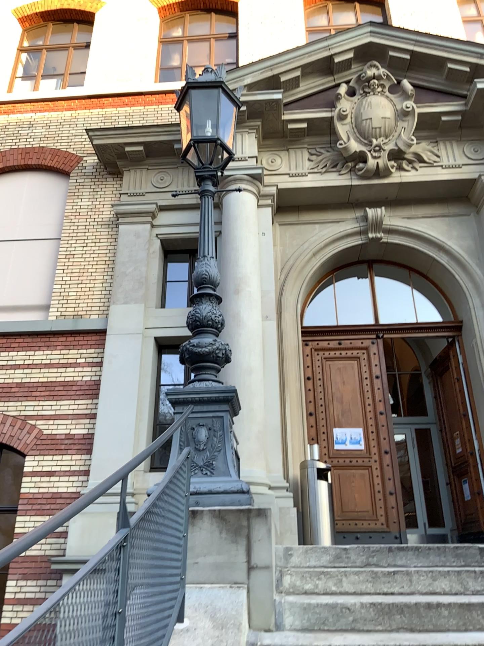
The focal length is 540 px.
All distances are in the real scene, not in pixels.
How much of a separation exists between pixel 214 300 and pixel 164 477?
5.92ft

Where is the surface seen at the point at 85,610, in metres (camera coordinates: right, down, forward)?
(-0.42, 0.80, 1.47)

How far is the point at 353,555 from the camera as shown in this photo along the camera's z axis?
3.38 meters

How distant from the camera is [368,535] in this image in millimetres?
3549

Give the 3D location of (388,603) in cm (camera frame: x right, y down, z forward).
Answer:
(75, 145, 272)

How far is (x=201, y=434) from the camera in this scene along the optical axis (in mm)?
3412

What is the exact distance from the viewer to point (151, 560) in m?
2.11

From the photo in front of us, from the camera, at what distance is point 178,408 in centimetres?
353

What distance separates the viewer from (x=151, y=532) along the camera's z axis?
216 cm

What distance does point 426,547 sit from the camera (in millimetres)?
3334

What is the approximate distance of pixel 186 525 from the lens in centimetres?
298

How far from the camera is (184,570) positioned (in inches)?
95.2

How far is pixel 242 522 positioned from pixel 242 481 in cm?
26

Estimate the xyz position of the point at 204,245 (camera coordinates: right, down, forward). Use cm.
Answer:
(-29, -56, 422)
